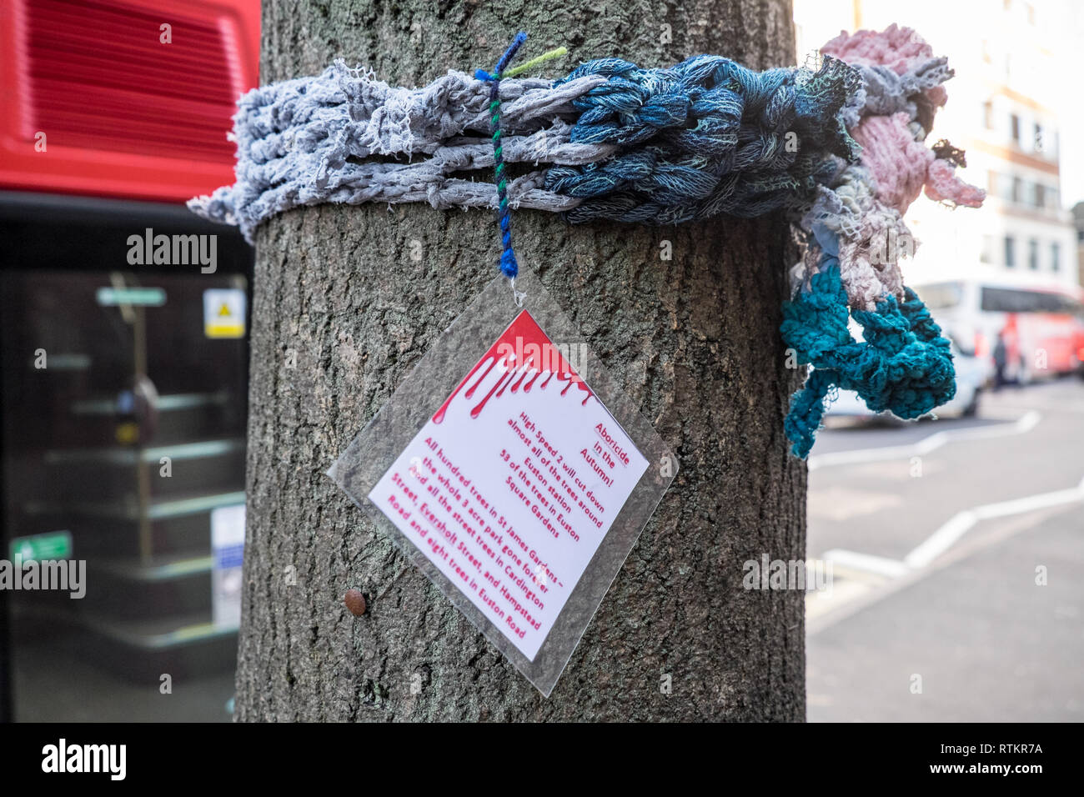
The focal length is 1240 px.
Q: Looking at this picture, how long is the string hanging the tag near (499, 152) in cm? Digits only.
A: 14.4
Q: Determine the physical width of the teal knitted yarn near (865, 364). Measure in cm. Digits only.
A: 9.9
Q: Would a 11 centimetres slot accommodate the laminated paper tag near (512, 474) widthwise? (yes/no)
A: No
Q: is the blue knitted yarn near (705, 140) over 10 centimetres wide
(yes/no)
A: No
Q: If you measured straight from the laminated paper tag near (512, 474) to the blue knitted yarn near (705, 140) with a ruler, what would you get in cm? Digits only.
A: 20.5
